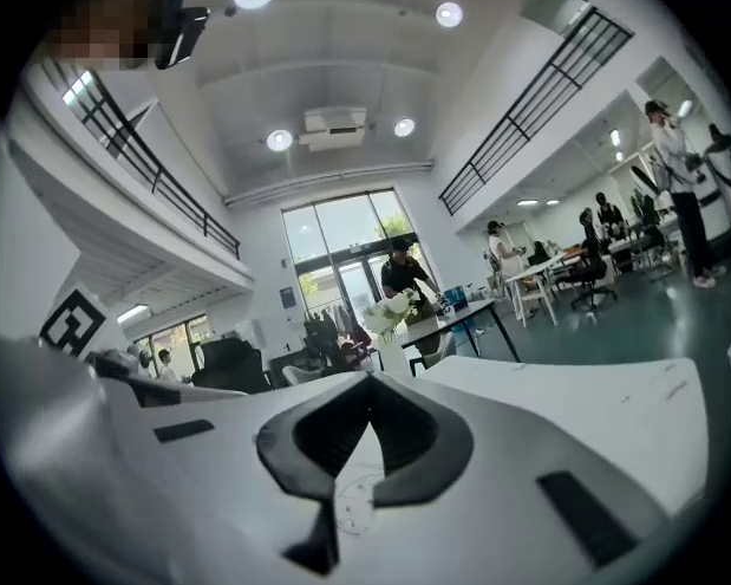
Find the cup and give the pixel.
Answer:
[351,506]

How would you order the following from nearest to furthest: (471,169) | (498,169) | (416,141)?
(498,169)
(471,169)
(416,141)

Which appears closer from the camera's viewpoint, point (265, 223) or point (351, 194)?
point (265, 223)

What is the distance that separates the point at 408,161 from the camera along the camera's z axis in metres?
4.823

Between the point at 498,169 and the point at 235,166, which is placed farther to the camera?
the point at 235,166

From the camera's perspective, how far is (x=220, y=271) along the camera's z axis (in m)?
2.480

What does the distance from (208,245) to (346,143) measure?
385.2 centimetres

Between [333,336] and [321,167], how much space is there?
463.2 cm

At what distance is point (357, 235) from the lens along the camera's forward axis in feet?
15.439

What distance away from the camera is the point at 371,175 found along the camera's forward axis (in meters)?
4.772

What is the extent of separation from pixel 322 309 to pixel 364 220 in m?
2.727

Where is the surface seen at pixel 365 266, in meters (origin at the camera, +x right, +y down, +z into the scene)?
(0.000, -0.680, 4.610)

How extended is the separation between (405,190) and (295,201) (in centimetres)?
324.6

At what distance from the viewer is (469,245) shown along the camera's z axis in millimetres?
4770

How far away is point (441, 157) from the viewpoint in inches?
166.98

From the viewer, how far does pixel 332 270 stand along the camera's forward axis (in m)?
4.391

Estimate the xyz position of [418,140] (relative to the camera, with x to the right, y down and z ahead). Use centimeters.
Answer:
(167.8, -483.2, 445.8)

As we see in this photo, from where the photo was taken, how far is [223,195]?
3439 mm
